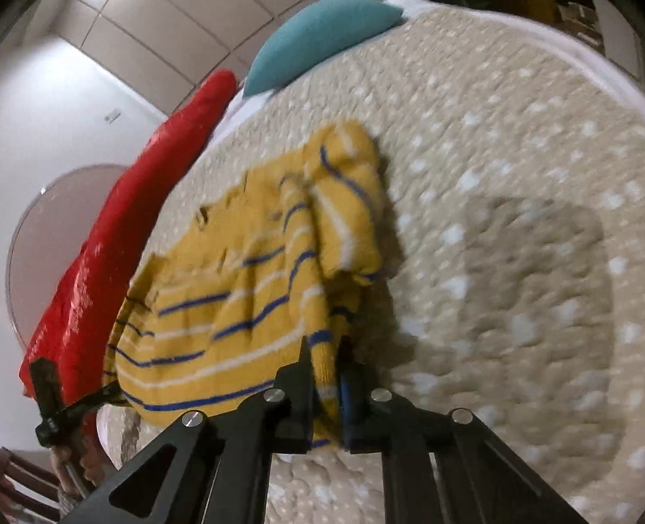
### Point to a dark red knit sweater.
I can't find the dark red knit sweater in this picture.

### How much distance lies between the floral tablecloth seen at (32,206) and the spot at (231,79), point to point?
I can't see the floral tablecloth here.

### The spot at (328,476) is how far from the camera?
About 11.0cm from the camera.

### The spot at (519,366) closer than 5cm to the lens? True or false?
false

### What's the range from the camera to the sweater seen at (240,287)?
Close to 19.6cm.

